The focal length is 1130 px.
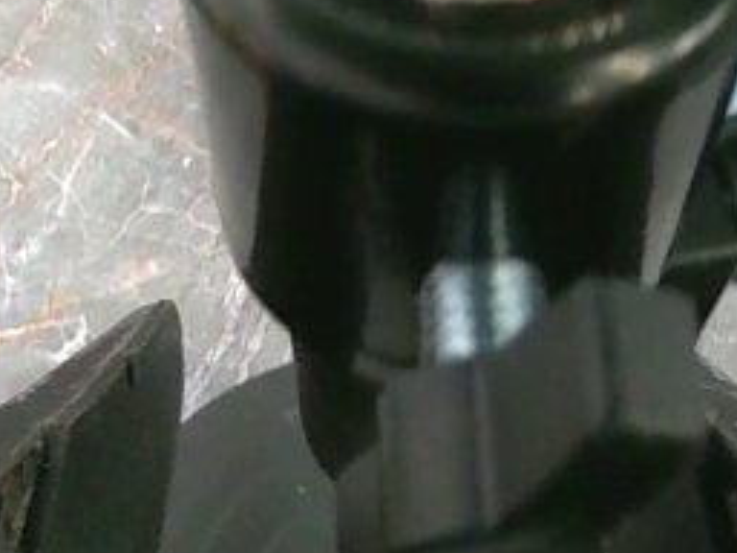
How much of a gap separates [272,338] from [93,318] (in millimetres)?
37

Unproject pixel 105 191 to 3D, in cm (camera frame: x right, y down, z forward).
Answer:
(-5.8, -1.9, 24.9)

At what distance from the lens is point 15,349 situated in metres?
0.231

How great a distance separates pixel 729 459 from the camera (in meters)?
0.092

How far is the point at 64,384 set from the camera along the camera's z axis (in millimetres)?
116

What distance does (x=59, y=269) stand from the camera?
0.240 m

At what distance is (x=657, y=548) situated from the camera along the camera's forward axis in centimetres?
11.0

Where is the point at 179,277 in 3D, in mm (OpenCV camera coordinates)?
(-39, 0, 239)

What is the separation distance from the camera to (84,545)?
10.8cm

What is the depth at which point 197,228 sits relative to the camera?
24.4cm

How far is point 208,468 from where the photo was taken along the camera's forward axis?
0.205 metres

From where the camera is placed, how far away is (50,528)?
0.098 m

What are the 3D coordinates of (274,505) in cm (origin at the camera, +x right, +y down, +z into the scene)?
(-1.6, 3.9, 20.1)
